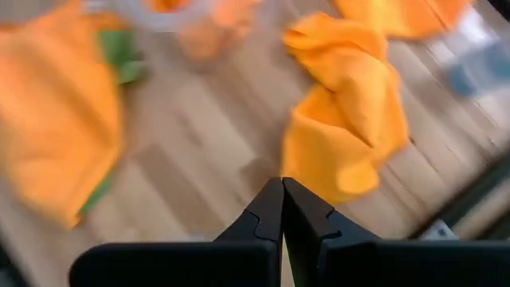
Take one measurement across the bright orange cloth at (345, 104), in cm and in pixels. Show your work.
True span ≈ 23.9 cm
Edges: (344, 200), (346, 20)
Span in pixels = √((346 − 344)² + (200 − 20)²) = 180 px
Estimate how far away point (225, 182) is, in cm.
34.1
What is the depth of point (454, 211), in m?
0.33
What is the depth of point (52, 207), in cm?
31.2
